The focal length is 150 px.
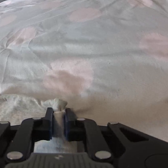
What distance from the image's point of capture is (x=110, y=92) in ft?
0.579

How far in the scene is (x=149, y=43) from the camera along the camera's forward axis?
0.217 meters

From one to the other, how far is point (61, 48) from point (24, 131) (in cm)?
19.2

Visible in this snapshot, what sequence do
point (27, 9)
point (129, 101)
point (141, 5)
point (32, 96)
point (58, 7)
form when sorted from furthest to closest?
point (27, 9) → point (58, 7) → point (141, 5) → point (32, 96) → point (129, 101)

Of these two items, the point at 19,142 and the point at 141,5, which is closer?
the point at 19,142

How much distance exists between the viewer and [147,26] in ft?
0.809

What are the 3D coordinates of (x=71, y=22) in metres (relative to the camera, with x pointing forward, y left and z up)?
(0.301, 0.025, 0.129)

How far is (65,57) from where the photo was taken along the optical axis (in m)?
0.230

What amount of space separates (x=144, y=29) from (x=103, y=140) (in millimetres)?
233

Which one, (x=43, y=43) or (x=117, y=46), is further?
(x=43, y=43)

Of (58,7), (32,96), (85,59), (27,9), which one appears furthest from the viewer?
(27,9)

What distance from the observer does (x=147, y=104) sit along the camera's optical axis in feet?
0.516

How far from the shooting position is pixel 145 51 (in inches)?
8.18

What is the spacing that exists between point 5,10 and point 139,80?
24.59 inches

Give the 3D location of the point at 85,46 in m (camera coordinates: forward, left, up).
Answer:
(0.237, -0.003, 0.059)

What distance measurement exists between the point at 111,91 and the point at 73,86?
0.048m

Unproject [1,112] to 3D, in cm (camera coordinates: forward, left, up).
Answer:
(17.8, 10.9, -4.1)

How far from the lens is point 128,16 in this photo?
278 mm

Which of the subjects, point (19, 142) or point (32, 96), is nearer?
point (19, 142)

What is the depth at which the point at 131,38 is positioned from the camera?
0.759 feet

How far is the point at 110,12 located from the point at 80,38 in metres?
0.112

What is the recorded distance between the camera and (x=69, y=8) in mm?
359

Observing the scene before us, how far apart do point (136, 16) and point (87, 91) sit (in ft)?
0.664
